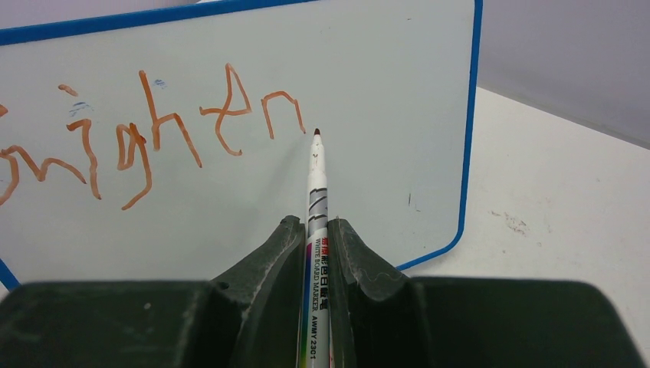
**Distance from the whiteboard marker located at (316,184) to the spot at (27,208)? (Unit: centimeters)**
14.3

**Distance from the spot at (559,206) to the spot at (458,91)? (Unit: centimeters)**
21.4

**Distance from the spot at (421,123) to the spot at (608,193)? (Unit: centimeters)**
28.5

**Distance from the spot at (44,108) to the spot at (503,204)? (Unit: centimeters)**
37.8

